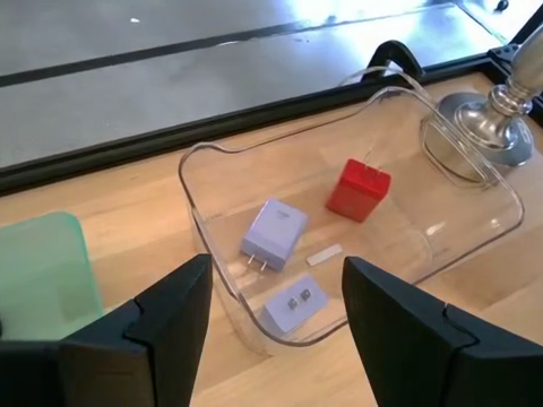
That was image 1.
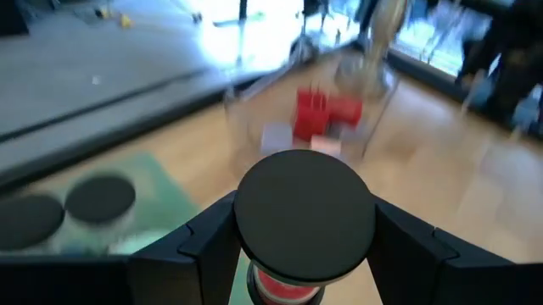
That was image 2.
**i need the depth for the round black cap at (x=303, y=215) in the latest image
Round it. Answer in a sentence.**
The round black cap at (x=303, y=215) in the latest image sits about 0.09 m away.

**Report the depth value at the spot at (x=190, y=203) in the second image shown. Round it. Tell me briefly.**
Around 0.33 m.

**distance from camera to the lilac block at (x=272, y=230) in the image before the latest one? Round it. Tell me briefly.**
0.34 m or so.

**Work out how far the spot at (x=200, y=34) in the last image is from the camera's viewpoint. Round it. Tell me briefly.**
About 2.57 m.

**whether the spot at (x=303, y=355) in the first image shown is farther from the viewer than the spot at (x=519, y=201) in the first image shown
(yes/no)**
no

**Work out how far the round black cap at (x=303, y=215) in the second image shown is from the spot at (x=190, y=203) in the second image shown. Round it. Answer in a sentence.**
The distance is about 0.27 m.

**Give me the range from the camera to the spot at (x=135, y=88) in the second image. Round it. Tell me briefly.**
Maybe 1.84 m.

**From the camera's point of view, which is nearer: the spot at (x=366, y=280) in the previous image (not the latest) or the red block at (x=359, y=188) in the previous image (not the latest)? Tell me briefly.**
The spot at (x=366, y=280) in the previous image (not the latest).

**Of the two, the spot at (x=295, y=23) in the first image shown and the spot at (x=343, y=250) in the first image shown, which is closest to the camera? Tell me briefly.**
Closer: the spot at (x=343, y=250) in the first image shown

